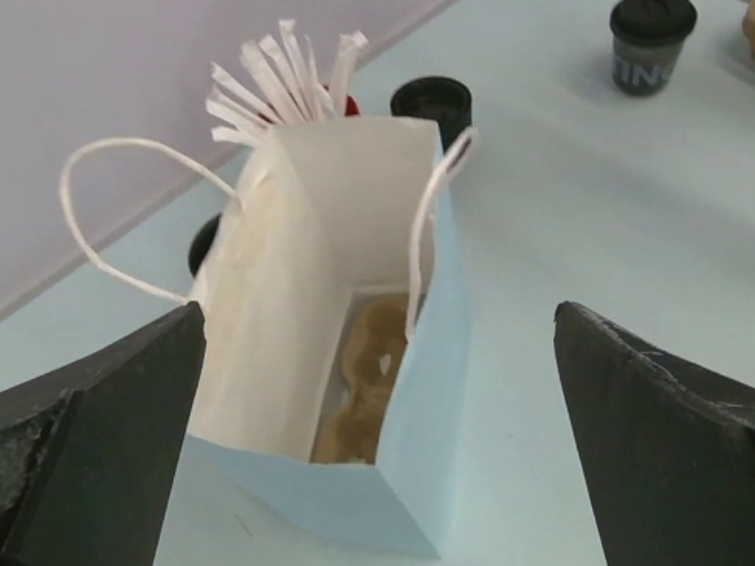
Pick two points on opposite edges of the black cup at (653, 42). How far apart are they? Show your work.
Physical size ~ 8.2 cm
Endpoints: (609, 21), (677, 54)
Size in the image = sqrt((677 - 609)**2 + (54 - 21)**2) = 76 px
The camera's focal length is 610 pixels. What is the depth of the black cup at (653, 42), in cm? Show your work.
Depth = focal length * physical size / size in the image = 610 * 8.2 / 76 = 65.8 cm
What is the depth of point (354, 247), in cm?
51.6
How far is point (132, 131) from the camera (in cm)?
69.9
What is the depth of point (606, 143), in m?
0.69
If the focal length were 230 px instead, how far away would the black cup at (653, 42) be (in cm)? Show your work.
Depth = focal length * physical size / size in the image = 230 * 8.2 / 76 = 24.8 cm
